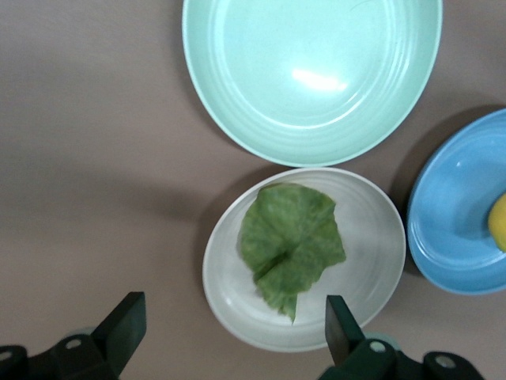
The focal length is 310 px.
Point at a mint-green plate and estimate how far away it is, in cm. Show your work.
Location: (308, 82)
Opposite edges: (193, 83), (426, 83)
Size in pixels = 426 - 193 = 233 px
Actual size ≈ 18.7 cm
Depth = focal length · actual size / size in pixels = 310 · 18.7 / 233 = 24.9 cm
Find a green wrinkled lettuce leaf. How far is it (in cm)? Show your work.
Location: (290, 239)
Opposite edges: (254, 282), (326, 195)
Size in pixels = √((326 - 254)² + (282 - 195)²) = 113 px
Actual size ≈ 10.7 cm
Depth = focal length · actual size / size in pixels = 310 · 10.7 / 113 = 29.4 cm
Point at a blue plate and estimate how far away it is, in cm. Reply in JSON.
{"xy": [455, 252], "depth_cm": 33.4}
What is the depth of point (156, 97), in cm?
24.6
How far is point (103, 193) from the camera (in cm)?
26.4
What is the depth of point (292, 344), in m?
0.321
